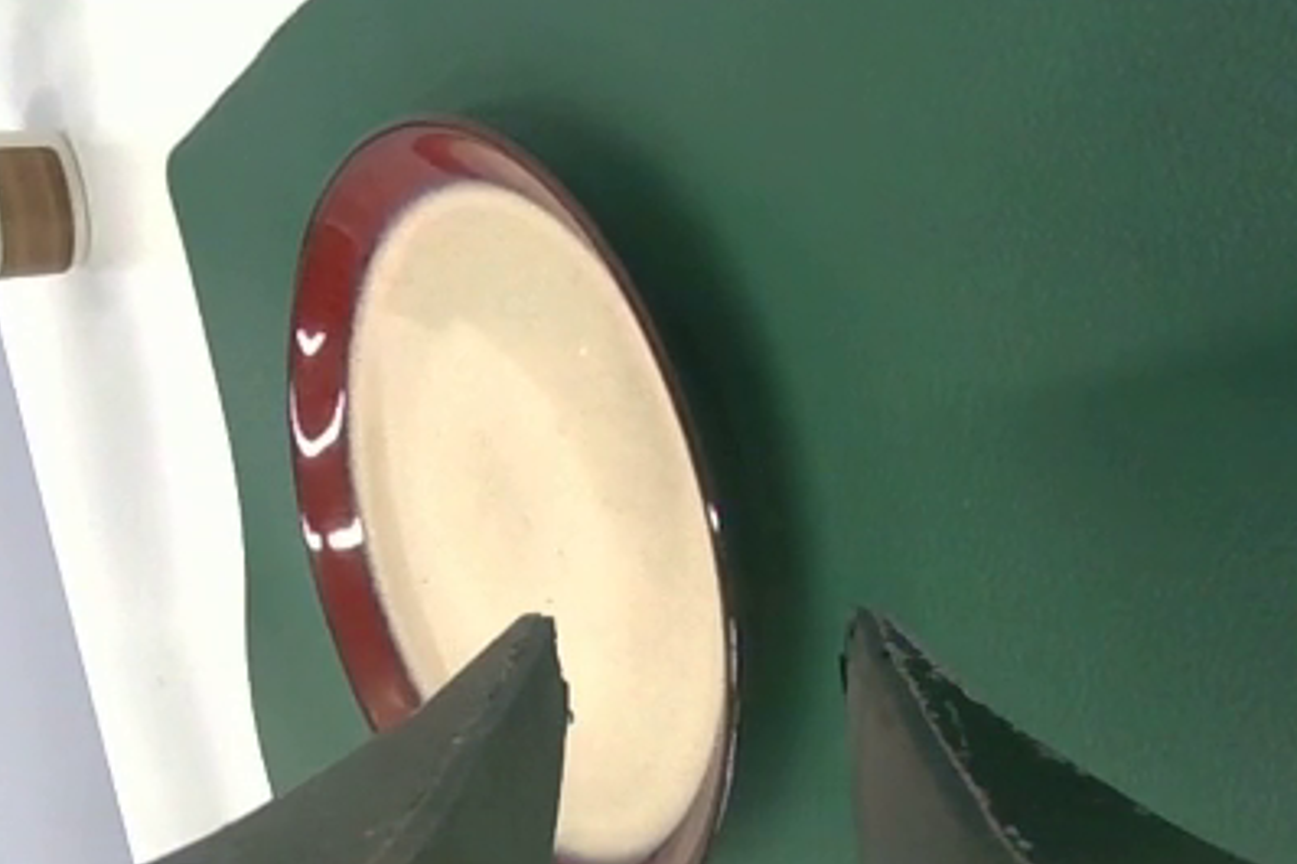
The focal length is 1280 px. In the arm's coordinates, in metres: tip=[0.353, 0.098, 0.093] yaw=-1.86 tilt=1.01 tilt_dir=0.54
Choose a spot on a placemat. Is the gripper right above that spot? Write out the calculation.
Placemat: at (998, 57)
Going straight down, the gripper lands at: (1098, 511)
Gap right in the image ~ -0.022 m
Gap up in the image ~ 0.068 m
Image right, in the arm's axes = (cos(yaw), sin(yaw)) = (cos(-1.86), sin(-1.86)) = (-0.285, -0.958)
Image up, in the arm's axes = (-sin(yaw), cos(yaw)) = (0.958, -0.285)
Move = gap right * image right + gap up * image up = -0.022 * (-0.285, -0.958) + 0.068 * (0.958, -0.285) = (0.071, 0.002) m
Target = tip + move = (0.353, 0.098) + (0.071, 0.002) = (0.424, 0.100) m
Distance to move = sqrt(0.071**2 + 0.002**2) = 0.071 m
Lined up (within 0.02 m)? 0.071 >= 0.02, so no
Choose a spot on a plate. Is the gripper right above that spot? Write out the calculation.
Plate: at (500, 464)
Going straight down, the gripper lands at: (1098, 511)
Gap right in the image ~ -0.163 m
Gap up in the image ~ -0.023 m, after correcting for the viewing angle (in raw pixels, the point is above the landing spot)
Image right, in the arm's axes = (cos(yaw), sin(yaw)) = (cos(-1.86), sin(-1.86)) = (-0.285, -0.958)
Image up, in the arm's axes = (-sin(yaw), cos(yaw)) = (0.958, -0.285)
Move = gap right * image right + gap up * image up = -0.163 * (-0.285, -0.958) + (-0.023) * (0.958, -0.285) = (0.024, 0.163) m
Target = tip + move = (0.353, 0.098) + (0.024, 0.163) = (0.377, 0.261) m
Distance to move = sqrt(0.024**2 + 0.163**2) = 0.165 m
Lined up (within 0.02 m)? 0.165 >= 0.02, so no
